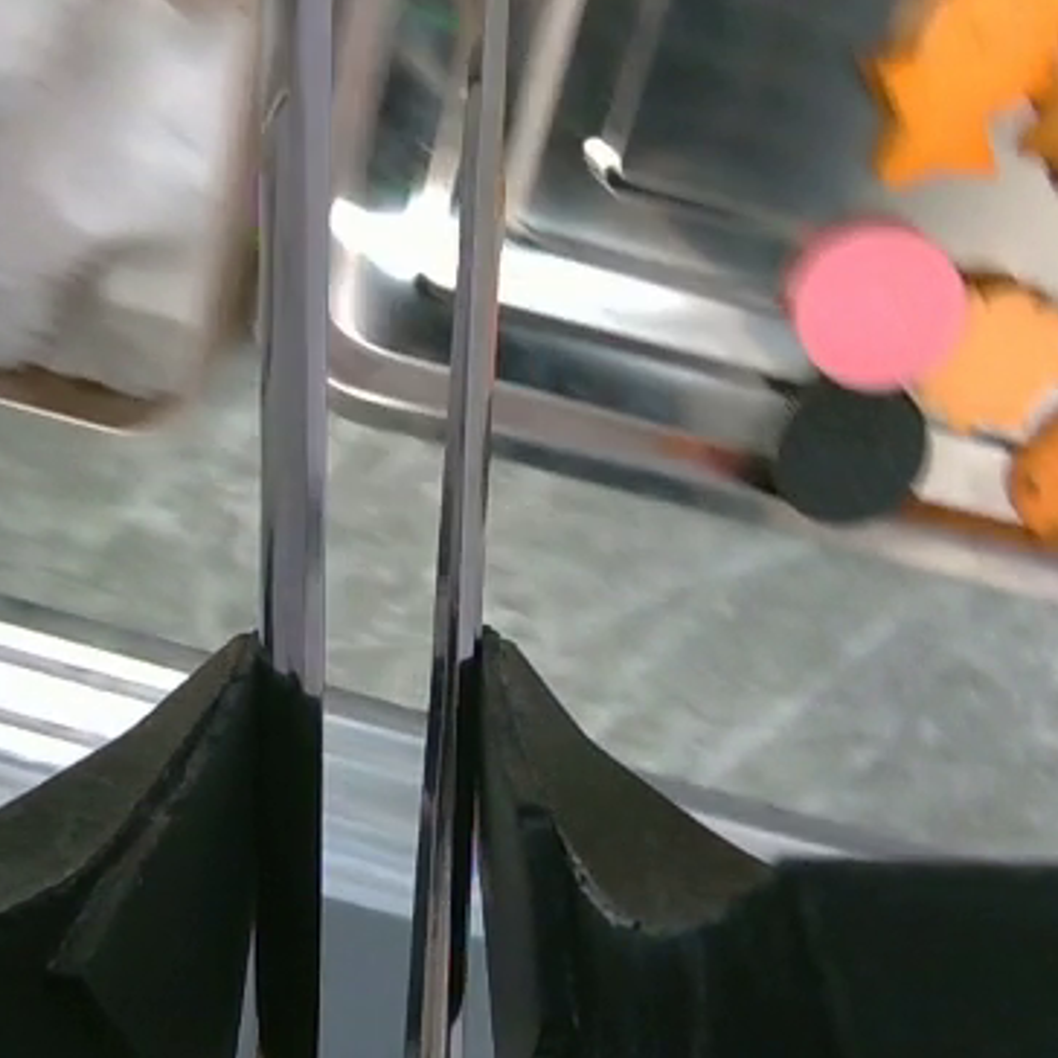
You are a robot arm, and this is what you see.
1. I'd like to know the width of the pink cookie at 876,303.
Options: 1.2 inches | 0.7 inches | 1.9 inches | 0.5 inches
1.9 inches
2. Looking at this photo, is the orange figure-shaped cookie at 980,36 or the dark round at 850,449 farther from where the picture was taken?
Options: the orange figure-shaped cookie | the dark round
the dark round
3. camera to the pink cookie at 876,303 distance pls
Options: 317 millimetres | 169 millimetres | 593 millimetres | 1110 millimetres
317 millimetres
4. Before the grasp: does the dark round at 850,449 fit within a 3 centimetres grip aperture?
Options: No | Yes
No
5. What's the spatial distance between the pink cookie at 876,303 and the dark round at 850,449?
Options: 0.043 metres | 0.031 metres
0.043 metres
